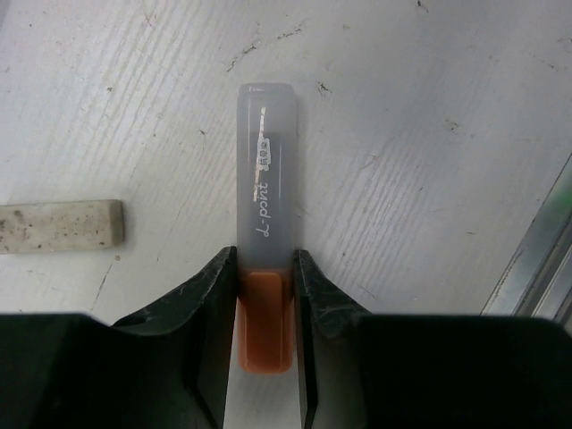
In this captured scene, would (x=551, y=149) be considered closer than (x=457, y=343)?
No

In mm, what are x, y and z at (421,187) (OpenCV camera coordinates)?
(60, -13, 147)

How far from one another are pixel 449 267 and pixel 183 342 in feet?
0.407

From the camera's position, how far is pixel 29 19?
0.476ft

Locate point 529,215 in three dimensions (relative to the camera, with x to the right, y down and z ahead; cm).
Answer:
(10.6, -0.1, 14.7)

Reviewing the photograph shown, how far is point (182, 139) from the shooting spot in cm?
14.8

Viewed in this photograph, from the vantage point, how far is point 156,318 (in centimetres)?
7.6

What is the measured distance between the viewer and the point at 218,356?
0.325 ft

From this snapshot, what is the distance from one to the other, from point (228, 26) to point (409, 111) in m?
0.082

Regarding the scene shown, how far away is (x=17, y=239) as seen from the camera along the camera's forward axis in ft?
0.470

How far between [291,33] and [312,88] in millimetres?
24

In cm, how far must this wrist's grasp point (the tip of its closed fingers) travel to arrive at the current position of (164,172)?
5.7

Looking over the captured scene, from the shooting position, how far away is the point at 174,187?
0.150 metres

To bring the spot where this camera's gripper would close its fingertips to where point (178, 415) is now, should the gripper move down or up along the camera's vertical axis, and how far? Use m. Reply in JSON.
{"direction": "down", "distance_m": 0.023}

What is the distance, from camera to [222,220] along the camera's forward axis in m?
0.151

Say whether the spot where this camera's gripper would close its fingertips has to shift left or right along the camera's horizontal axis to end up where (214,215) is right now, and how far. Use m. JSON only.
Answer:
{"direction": "left", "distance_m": 0.022}

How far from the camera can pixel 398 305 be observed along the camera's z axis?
15.2 centimetres

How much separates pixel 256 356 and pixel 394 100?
0.388ft

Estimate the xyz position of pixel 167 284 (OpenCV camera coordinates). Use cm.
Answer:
(-4.9, 2.9, 15.4)

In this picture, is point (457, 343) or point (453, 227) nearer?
point (457, 343)

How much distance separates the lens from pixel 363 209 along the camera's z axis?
14.8cm

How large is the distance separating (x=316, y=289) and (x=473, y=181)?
92 millimetres

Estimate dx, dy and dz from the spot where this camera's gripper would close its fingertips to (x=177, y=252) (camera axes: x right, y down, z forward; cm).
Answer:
(-3.9, -0.2, 0.3)

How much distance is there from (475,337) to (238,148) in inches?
4.70
